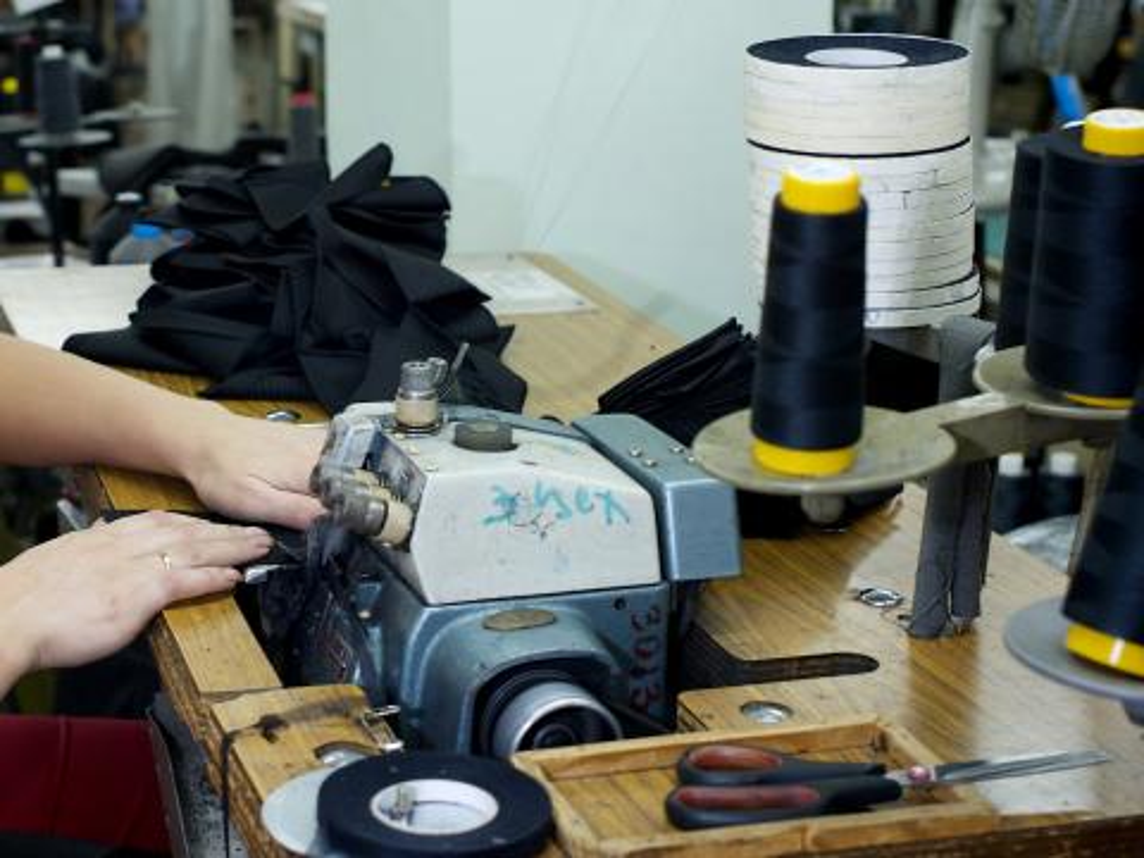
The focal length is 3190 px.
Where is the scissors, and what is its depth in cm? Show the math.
Location: (821, 782)
Endpoints: (668, 797), (1107, 759)
Size in pixels = √((1107 − 668)² + (797 − 759)²) = 441 px
Real size ≈ 24.5 cm
Depth = focal length × real size / size in pixels = 3190 × 24.5 / 441 = 177.2 cm
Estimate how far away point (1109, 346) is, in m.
1.721
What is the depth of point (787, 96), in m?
2.294
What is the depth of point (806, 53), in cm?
235.2
